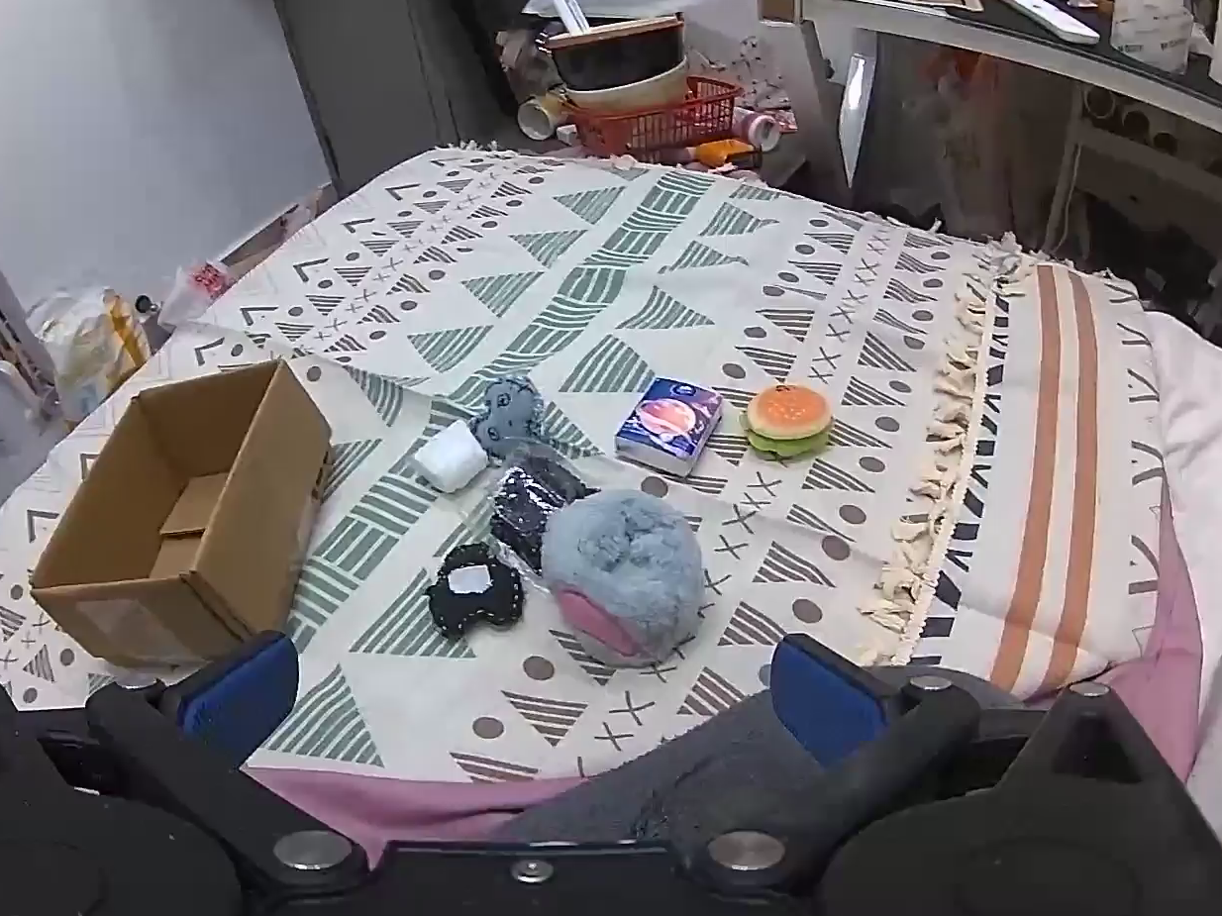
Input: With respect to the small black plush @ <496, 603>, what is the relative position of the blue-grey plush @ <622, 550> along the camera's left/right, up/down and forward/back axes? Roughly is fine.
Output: 0.07 meters to the right / 0.04 meters up / 0.04 meters back
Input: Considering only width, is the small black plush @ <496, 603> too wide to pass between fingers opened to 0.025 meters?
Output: yes
